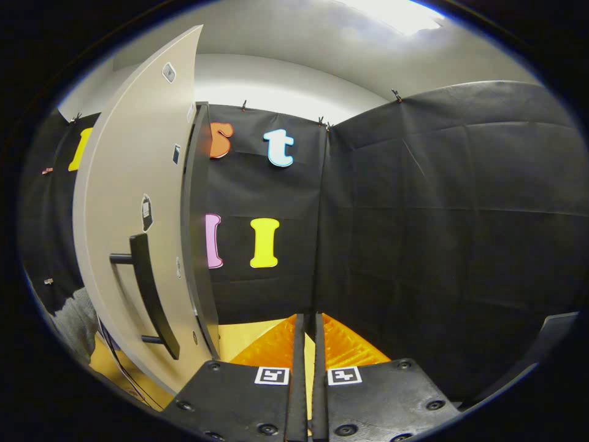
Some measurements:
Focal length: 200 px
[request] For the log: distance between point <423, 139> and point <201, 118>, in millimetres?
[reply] Roughly 754 mm.
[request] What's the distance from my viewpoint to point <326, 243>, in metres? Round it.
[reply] Point <326, 243> sits about 1.10 m away.
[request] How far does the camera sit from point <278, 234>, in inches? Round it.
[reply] The depth is 41 in.
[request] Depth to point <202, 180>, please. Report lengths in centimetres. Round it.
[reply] About 51 cm.
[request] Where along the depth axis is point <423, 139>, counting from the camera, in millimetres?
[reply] Close to 582 mm.
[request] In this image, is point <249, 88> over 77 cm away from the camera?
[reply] yes
